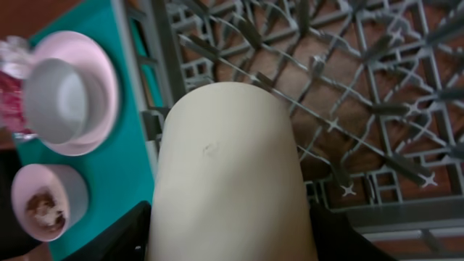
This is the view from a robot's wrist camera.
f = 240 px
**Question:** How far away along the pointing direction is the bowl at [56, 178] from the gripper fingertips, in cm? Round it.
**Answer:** 20 cm

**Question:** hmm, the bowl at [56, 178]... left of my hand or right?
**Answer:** left

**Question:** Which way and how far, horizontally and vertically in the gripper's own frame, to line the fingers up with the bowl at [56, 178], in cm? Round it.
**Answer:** left by 25 cm, then down by 13 cm

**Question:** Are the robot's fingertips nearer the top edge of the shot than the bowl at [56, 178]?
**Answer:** no

